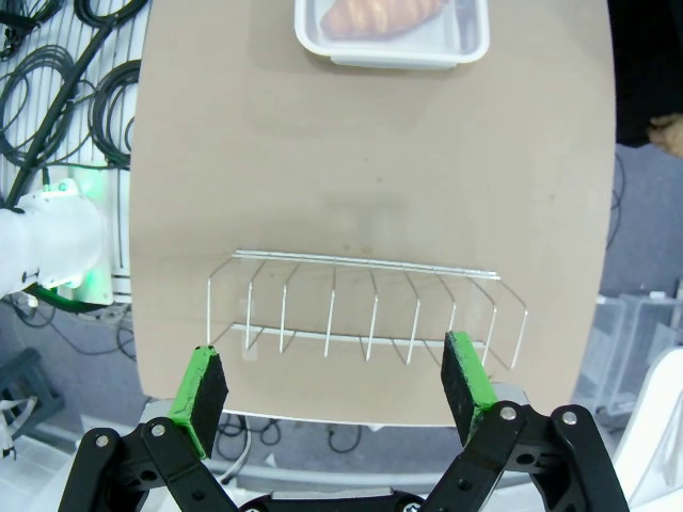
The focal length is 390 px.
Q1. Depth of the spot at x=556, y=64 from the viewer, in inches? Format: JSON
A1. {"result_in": 14.8}

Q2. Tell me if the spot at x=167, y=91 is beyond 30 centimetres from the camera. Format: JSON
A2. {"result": true}

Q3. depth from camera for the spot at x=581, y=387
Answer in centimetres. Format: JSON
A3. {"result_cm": 133.7}

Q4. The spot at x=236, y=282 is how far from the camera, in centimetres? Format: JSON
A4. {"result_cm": 43.3}

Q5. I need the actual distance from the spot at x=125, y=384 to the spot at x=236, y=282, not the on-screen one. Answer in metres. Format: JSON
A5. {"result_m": 1.491}

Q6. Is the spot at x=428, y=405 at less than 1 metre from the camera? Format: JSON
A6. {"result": true}

